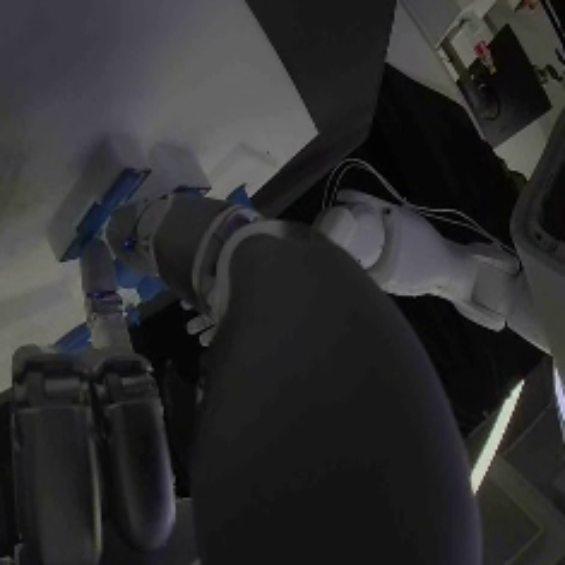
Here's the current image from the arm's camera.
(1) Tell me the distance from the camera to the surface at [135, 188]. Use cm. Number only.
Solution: 12.5
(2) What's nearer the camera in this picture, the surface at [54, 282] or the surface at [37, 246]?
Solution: surface at [37, 246]
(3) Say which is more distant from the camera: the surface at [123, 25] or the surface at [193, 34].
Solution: surface at [193, 34]
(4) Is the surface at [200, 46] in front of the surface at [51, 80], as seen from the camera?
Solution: No
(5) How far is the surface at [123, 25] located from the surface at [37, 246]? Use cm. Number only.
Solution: 9.9
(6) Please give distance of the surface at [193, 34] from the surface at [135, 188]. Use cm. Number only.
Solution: 5.7
